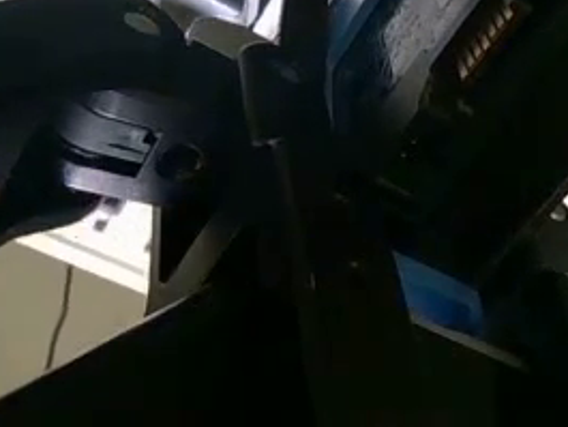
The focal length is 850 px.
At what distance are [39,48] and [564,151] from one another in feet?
0.212

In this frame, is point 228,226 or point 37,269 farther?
point 37,269

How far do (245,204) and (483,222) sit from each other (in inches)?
1.33

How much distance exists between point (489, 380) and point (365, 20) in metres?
0.062

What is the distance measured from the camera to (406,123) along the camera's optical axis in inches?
4.30

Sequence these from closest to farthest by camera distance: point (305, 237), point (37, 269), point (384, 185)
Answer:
point (305, 237) → point (384, 185) → point (37, 269)

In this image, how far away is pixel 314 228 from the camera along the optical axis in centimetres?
8.9

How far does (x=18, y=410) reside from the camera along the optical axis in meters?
0.070

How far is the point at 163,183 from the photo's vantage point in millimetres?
113

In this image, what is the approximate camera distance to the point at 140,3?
113 mm

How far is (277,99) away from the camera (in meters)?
0.110

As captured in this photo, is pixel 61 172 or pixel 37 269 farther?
pixel 37 269

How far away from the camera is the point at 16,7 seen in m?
0.100

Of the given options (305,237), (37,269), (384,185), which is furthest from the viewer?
(37,269)

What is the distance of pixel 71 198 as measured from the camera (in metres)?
0.109

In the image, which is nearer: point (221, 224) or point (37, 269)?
point (221, 224)

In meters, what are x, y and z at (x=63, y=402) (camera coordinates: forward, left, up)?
(0.072, 0.018, -0.015)

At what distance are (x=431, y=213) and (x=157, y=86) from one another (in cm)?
4.0

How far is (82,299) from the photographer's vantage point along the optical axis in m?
0.691

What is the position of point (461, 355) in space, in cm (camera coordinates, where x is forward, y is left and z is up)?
(9.6, -2.0, -1.6)

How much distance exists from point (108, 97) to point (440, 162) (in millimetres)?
43

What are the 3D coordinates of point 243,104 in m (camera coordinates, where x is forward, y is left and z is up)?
(0.111, 0.005, 0.014)
